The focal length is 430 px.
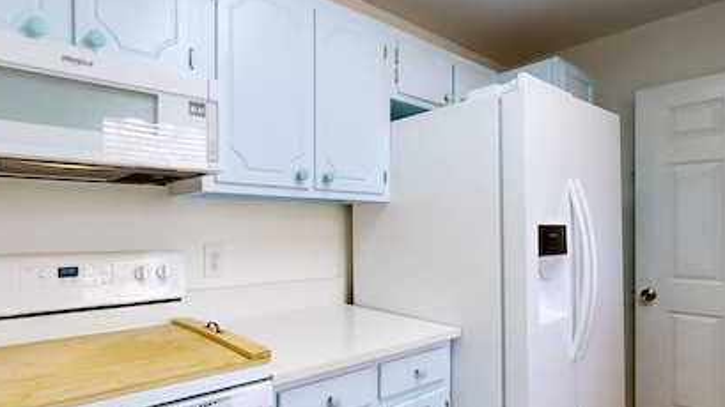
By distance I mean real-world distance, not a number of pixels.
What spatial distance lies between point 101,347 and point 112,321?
18 cm

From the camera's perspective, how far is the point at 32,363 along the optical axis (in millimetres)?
888

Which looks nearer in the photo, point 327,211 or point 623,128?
point 327,211

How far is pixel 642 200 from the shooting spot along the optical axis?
2.70 metres

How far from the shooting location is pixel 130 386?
800 millimetres

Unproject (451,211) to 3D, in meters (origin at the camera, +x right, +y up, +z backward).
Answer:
(0.32, -0.04, -1.73)

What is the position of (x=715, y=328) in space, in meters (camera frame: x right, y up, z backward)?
(1.75, -0.65, -2.48)

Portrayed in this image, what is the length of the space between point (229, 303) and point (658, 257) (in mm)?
2351

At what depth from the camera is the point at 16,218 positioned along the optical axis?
1.14 metres

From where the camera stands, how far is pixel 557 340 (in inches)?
66.6

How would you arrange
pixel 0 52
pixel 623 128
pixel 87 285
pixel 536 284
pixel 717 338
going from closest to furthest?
pixel 0 52, pixel 87 285, pixel 536 284, pixel 717 338, pixel 623 128

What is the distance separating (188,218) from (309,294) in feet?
2.24

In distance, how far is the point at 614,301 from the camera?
2.07 metres

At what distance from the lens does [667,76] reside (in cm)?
280

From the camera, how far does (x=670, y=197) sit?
2.62 meters

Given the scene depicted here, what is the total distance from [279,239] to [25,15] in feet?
3.91

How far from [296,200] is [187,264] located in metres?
0.53

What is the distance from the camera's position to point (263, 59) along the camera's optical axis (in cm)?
145

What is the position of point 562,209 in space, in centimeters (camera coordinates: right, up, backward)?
(72, -3, -175)

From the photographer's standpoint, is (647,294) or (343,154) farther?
(647,294)

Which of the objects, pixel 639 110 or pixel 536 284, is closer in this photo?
pixel 536 284

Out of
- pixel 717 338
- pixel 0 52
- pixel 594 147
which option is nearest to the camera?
pixel 0 52

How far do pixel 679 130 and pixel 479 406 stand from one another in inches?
76.7
